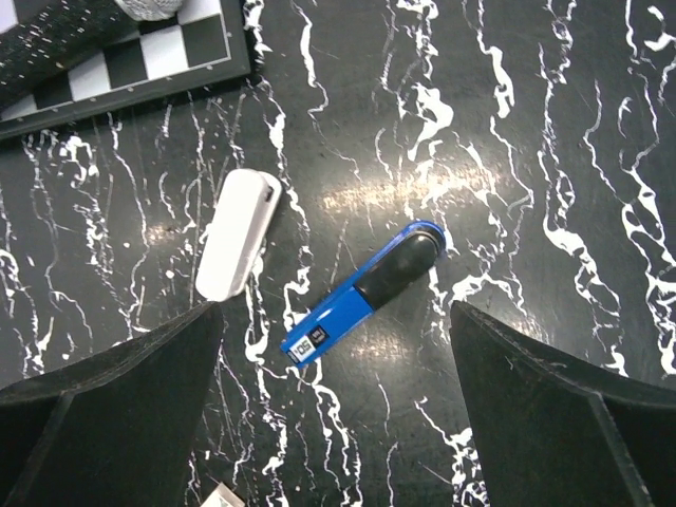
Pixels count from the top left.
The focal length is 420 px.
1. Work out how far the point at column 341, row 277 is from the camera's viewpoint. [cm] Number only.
34.0
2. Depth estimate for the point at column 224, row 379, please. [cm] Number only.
36.3
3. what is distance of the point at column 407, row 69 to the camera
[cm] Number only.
32.0
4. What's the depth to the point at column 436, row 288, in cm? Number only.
32.8
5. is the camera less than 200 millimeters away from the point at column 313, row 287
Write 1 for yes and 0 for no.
0
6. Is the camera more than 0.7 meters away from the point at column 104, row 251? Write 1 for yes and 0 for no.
0
